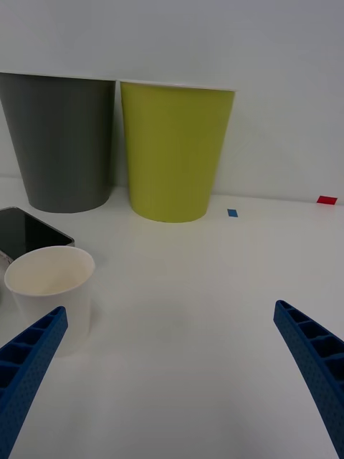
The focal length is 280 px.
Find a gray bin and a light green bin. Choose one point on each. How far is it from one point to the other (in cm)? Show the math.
Gray bin: pixel (60, 141), depth: about 45.3 cm
Light green bin: pixel (174, 148), depth: about 44.7 cm
Gap in the image plane: about 18.5 cm
Depth gap = 45.3 - 44.7 = 0.6 cm
Total distance = sqrt(gap in the image plane^2 + depth gap^2) = sqrt(18.5^2 + 0.6^2) = 18.5 cm
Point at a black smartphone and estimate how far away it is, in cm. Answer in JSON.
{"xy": [24, 231], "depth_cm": 38.2}
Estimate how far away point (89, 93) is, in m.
0.432
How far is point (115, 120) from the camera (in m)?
0.579
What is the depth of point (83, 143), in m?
0.470
